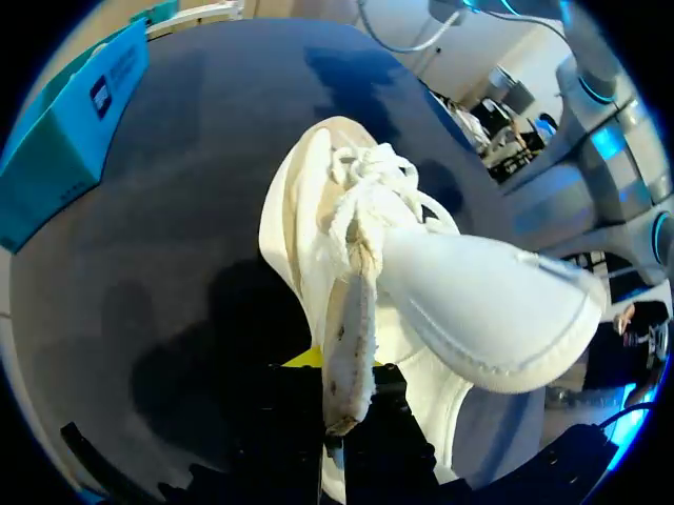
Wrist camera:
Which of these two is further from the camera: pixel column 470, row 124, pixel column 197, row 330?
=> pixel column 470, row 124
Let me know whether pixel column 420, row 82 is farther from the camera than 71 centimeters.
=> no
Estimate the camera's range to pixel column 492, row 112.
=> 148.8 centimeters
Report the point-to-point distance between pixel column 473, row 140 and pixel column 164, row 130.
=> 232.9 centimeters
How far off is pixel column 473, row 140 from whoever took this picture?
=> 162.0 centimeters
